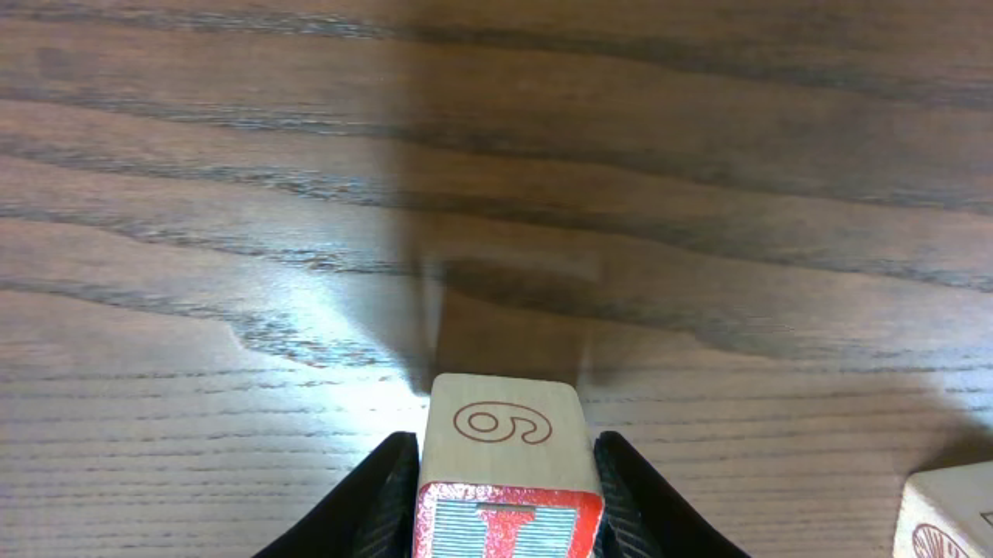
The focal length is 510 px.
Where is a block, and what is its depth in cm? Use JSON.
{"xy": [508, 485], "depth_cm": 7.8}
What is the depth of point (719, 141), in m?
0.087
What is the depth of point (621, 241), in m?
0.094
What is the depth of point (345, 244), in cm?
9.2
